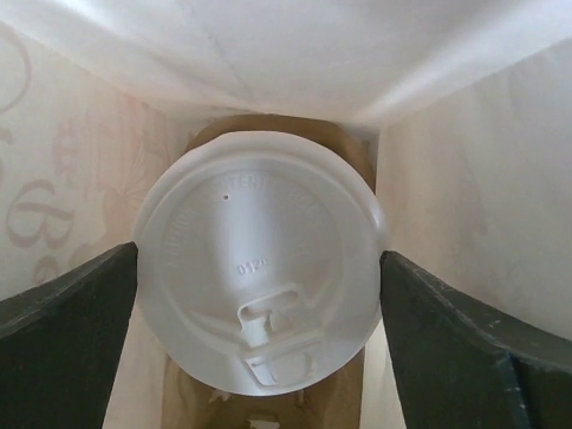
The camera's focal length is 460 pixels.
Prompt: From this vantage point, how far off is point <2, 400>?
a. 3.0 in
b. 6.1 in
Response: a

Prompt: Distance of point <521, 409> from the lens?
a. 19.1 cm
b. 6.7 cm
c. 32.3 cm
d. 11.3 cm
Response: b

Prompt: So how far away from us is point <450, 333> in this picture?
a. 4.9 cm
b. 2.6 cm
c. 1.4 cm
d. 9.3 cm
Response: d

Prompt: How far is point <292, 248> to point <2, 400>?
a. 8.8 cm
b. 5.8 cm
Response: a

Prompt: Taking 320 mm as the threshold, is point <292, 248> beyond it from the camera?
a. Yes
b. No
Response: b

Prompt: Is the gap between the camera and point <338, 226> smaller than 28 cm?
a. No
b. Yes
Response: b

